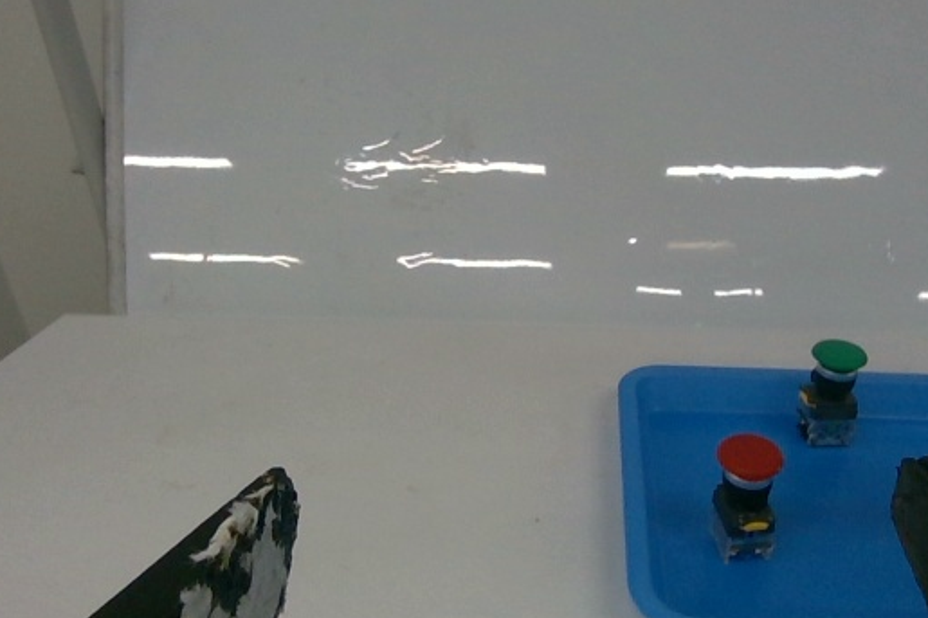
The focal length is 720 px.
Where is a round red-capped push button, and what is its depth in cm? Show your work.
Pixel: (748, 454)
Opposite edges: (718, 457), (782, 457)
Size in pixels = 782 - 718 = 64 px
Physical size: about 3.8 cm
Depth = focal length * physical size / size in pixels = 720 * 3.8 / 64 = 42.8 cm
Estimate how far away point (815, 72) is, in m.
0.698
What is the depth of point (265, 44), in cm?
72.2
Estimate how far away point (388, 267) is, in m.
0.750
